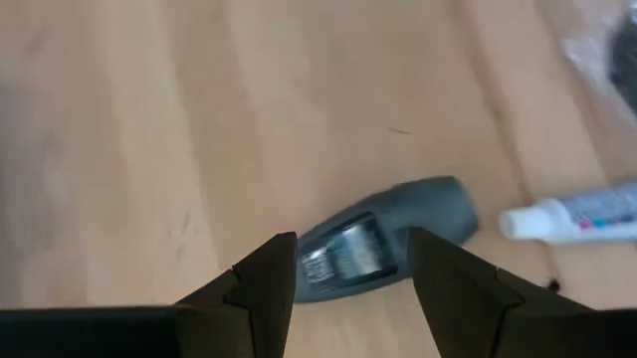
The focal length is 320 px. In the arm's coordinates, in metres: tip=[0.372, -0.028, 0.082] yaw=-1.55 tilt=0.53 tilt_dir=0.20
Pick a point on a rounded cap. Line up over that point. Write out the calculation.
Rounded cap: pixel (525, 222)
Where the gripper would land: (353, 238)
Offset right in the image: about 0.089 m
Offset up in the image: about 0.008 m
Image right, in the arm's axes = (cos(yaw), sin(yaw)) = (cos(-1.55), sin(-1.55)) = (0.021, -1.000)
Image up, in the arm's axes = (-sin(yaw), cos(yaw)) = (1.000, 0.021)
Move = offset right * image right + offset up * image up = 0.089 * (0.021, -1.000) + 0.008 * (1.000, 0.021) = (0.010, -0.089) m
New position = tip + move = (0.372, -0.028) + (0.010, -0.089) = (0.382, -0.117) m
Distance to move = sqrt(0.010^2 + (-0.089)^2) = 0.090 m
Lined up already (within 0.02 m)? 0.090 >= 0.02, so no
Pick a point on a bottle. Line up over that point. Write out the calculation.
Bottle: pixel (591, 217)
Where the gripper would land: (353, 238)
Offset right in the image: about 0.122 m
Offset up in the image: about 0.010 m
Image right, in the arm's axes = (cos(yaw), sin(yaw)) = (cos(-1.55), sin(-1.55)) = (0.021, -1.000)
Image up, in the arm's axes = (-sin(yaw), cos(yaw)) = (1.000, 0.021)
Move = offset right * image right + offset up * image up = 0.122 * (0.021, -1.000) + 0.010 * (1.000, 0.021) = (0.013, -0.122) m
New position = tip + move = (0.372, -0.028) + (0.013, -0.122) = (0.385, -0.150) m
Distance to move = sqrt(0.013^2 + (-0.122)^2) = 0.123 m
Lined up already (within 0.02 m)? 0.123 >= 0.02, so no
